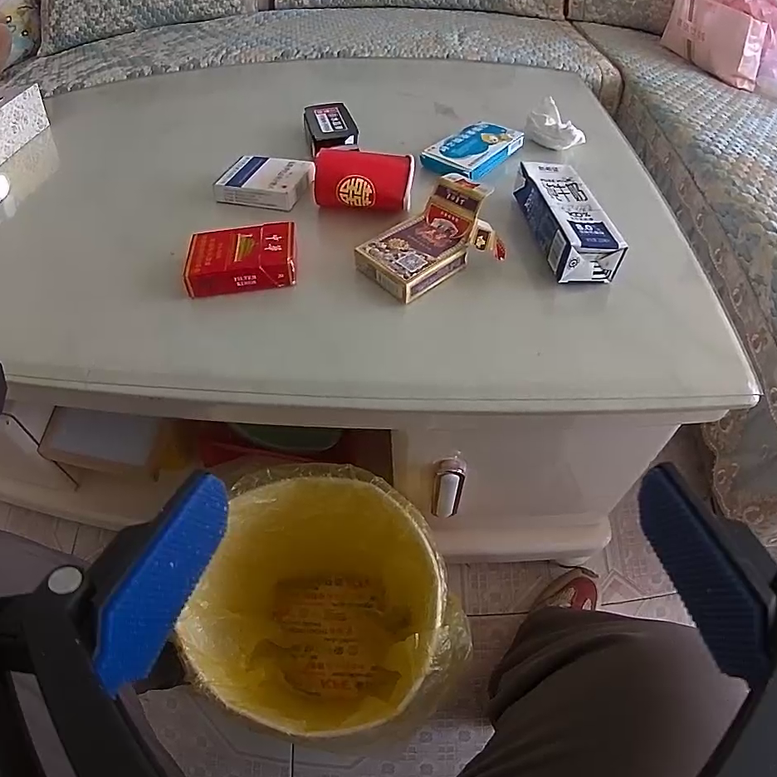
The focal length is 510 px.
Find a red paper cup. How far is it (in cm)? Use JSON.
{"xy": [351, 177], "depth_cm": 42.5}
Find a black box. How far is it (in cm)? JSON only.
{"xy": [328, 124], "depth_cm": 53.4}
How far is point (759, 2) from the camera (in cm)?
107.0
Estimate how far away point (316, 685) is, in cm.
53.8
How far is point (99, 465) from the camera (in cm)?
52.6
